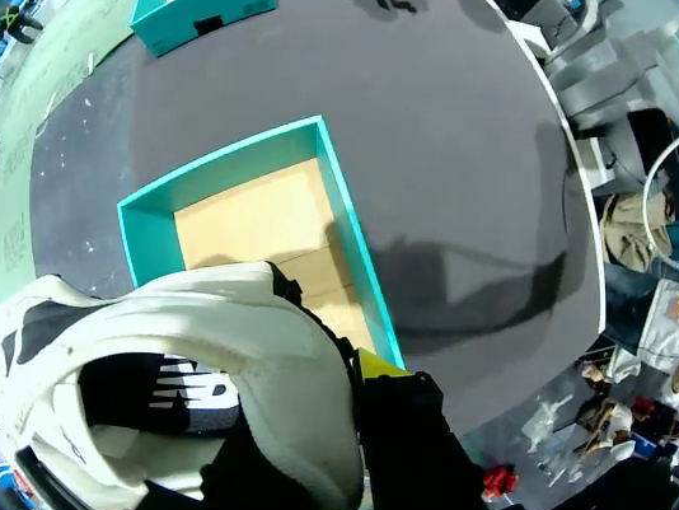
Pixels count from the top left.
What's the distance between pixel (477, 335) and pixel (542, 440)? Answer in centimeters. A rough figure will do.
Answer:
223
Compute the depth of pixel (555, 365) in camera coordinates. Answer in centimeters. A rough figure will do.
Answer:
47
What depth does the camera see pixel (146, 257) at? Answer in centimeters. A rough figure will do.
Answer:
31
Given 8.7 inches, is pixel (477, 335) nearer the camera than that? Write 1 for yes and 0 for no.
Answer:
0
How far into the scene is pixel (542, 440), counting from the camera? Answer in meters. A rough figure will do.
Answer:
1.36
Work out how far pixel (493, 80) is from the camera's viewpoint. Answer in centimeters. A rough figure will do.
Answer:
43
